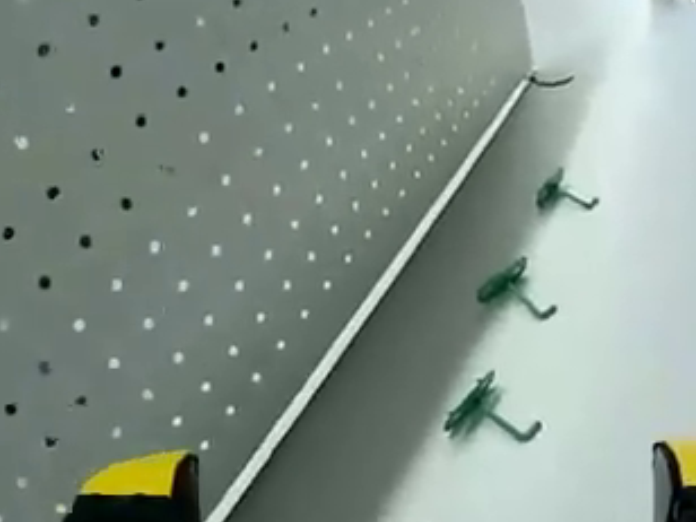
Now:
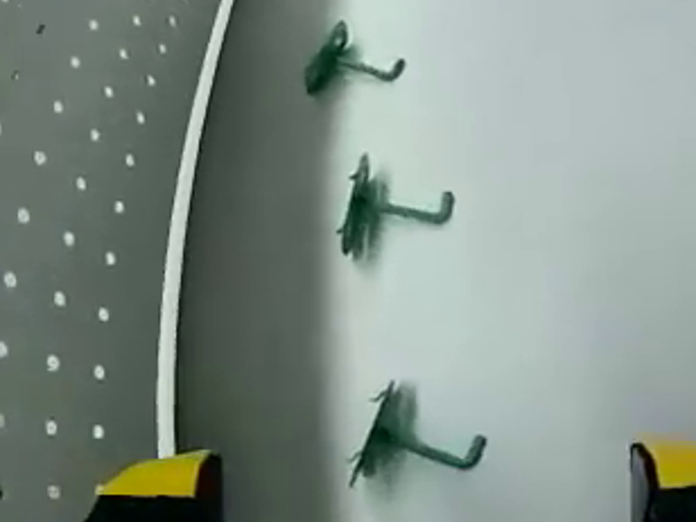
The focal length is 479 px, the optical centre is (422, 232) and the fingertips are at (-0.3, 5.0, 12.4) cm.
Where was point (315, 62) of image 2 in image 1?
[491, 280]
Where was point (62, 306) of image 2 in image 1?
[205, 391]
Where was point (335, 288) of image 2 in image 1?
[424, 454]
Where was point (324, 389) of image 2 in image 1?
[378, 512]
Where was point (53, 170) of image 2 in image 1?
[224, 266]
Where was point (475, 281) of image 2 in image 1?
[526, 493]
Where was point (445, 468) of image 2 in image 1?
out of view
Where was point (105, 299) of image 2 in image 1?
[236, 400]
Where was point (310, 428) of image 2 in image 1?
out of view
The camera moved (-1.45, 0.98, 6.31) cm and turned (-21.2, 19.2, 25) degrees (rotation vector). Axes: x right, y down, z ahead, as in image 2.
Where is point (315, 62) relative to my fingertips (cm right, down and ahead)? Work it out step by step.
Match in image 1: (491, 280)
Lens distortion: too large to triangulate
Depth by eye ≈ 24.2 cm
Right of the camera ≈ -5.8 cm
Down from the camera ≈ -9.2 cm
From the fingertips = (right, down, depth) - fingertips = (-5.8, -9.2, 24.2) - (-0.3, 5.0, 12.4) = (-5.5, -14.2, 11.8) cm
Would the fingertips close on that exact spot? no
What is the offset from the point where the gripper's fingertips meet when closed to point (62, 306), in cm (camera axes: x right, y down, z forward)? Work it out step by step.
Match in image 1: (205, 391)
Lens distortion: too large to triangulate
Depth by eye ≈ 15.0 cm
Right of the camera ≈ -14.4 cm
Down from the camera ≈ 2.9 cm
From the fingertips = (right, down, depth) - fingertips = (-14.4, 2.9, 15.0) - (-0.3, 5.0, 12.4) = (-14.1, -2.1, 2.6) cm
Would the fingertips close on that exact spot? no
